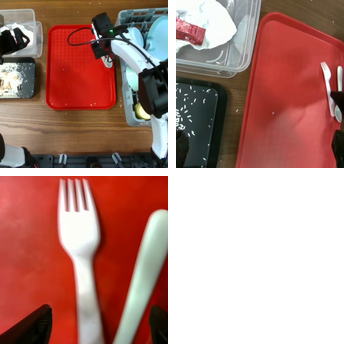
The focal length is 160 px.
> Is the white plastic fork located at (79, 249) beyond where the jaws end up after a 70 millimetres advance along their pointing direction?
no
> lateral delta fingertips to the white plastic fork located at (79, 249)
left: 14 millimetres
> Seen from my wrist camera, is the white plastic fork located at (79, 249) above or below my line, and how far?
up: 27 millimetres
